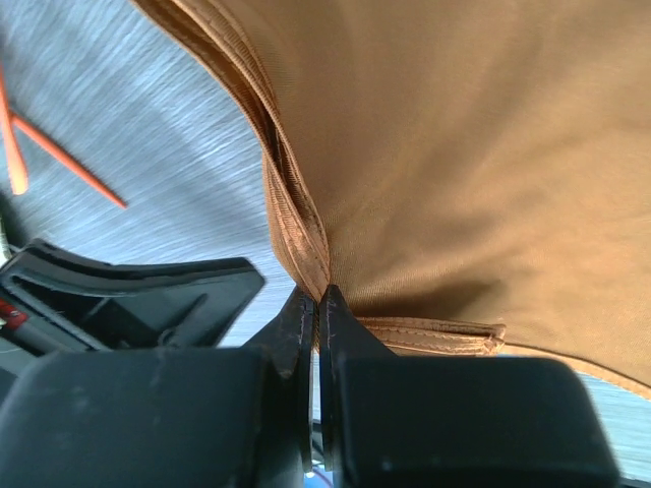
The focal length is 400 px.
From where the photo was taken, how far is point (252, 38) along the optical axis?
0.156 m

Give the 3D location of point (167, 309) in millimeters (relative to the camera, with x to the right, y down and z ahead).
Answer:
(-84, 35, 209)

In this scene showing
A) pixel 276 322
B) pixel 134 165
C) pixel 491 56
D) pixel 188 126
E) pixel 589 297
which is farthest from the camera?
pixel 134 165

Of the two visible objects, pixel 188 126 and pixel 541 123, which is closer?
pixel 541 123

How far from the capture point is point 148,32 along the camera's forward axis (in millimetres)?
184

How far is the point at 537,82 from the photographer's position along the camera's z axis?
13.4cm

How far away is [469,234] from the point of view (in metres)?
0.191

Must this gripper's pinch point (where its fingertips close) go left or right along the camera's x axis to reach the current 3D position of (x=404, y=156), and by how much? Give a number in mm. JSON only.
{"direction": "right", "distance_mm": 37}

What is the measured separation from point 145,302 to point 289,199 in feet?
0.371

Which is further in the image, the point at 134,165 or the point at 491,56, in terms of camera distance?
the point at 134,165

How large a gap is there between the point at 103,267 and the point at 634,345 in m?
0.276

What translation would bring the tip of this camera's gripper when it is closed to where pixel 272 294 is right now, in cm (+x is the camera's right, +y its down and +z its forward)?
(-4.0, 2.1, 16.0)

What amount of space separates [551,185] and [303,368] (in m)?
0.137

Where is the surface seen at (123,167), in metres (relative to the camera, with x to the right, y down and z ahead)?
(-0.139, -0.052, 0.271)

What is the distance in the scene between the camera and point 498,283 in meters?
0.205

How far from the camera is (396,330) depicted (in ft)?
0.778

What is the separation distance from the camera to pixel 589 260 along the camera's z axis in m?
0.176

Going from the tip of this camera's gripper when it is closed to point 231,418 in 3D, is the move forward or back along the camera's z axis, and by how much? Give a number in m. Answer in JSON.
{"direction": "back", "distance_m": 0.117}

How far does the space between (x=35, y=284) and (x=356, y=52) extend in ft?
0.548

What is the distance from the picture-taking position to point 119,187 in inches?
11.51

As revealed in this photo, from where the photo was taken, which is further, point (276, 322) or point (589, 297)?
point (589, 297)

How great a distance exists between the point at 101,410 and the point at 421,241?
0.184 metres

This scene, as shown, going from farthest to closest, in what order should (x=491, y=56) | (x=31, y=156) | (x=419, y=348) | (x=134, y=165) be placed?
(x=31, y=156) → (x=134, y=165) → (x=419, y=348) → (x=491, y=56)

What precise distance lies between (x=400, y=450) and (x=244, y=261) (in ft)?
0.716

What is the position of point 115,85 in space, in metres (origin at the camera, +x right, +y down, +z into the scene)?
(-0.117, -0.087, 0.219)

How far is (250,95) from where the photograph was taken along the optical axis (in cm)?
14.9

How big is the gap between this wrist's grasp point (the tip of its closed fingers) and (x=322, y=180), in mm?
71
